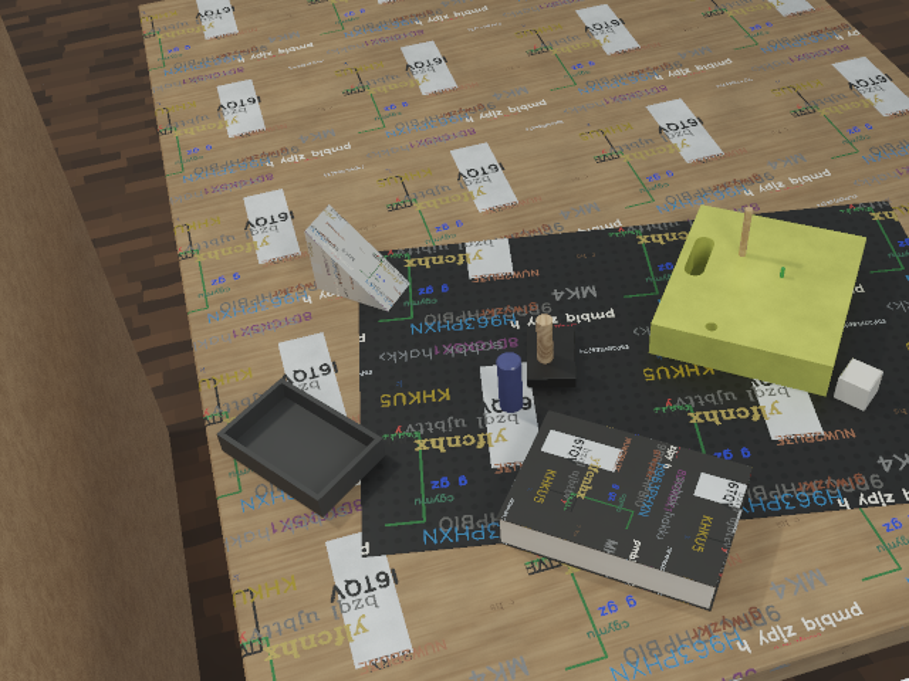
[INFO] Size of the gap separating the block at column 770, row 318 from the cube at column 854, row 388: 0.006 m
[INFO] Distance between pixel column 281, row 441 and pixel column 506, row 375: 0.210 m
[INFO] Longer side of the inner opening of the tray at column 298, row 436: 0.114 m
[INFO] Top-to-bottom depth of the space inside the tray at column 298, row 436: 0.019 m
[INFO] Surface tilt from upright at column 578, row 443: 90°
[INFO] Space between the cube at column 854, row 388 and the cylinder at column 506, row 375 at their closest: 0.275 m
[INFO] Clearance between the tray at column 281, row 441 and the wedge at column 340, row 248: 0.135 m
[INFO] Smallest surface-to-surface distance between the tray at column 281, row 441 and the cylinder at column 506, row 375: 0.113 m
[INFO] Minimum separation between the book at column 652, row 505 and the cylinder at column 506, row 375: 0.039 m
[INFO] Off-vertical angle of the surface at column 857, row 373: 90°
